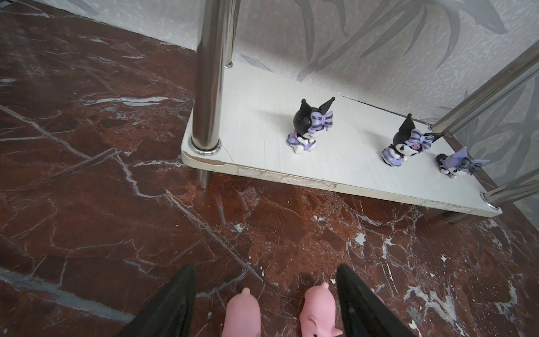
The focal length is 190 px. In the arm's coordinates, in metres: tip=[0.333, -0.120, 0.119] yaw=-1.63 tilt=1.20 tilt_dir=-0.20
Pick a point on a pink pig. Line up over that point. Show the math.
Pink pig: pixel (242, 317)
Going straight down, the gripper lands at: (230, 303)
Error right in the image ≈ 0.010 m
Error up in the image ≈ -0.008 m
Image right, in the arm's axes = (cos(yaw), sin(yaw)) = (cos(-1.63), sin(-1.63)) = (-0.059, -0.998)
Image up, in the arm's axes = (-sin(yaw), cos(yaw)) = (0.998, -0.059)
Move = error right × image right + error up × image up = 0.010 × (-0.059, -0.998) + (-0.008) × (0.998, -0.059) = (-0.009, -0.010) m
Goal = tip + move = (0.333, -0.120) + (-0.009, -0.010) = (0.324, -0.130) m
Length of the move = √((-0.009)² + (-0.010)²) = 0.013 m
Lined up already (within 0.02 m)? 0.013 < 0.02, so yes
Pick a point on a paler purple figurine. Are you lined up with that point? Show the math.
Paler purple figurine: pixel (313, 120)
Going straight down, the gripper lands at: (230, 303)
Error right in the image ≈ 0.047 m
Error up in the image ≈ 0.133 m
Image right, in the arm's axes = (cos(yaw), sin(yaw)) = (cos(-1.63), sin(-1.63)) = (-0.059, -0.998)
Image up, in the arm's axes = (-sin(yaw), cos(yaw)) = (0.998, -0.059)
Move = error right × image right + error up × image up = 0.047 × (-0.059, -0.998) + 0.133 × (0.998, -0.059) = (0.130, -0.055) m
Goal = tip + move = (0.333, -0.120) + (0.130, -0.055) = (0.463, -0.175) m
Length of the move = √(0.130² + (-0.055)²) = 0.141 m
Lined up (within 0.02 m)? 0.141 ≥ 0.02, so no
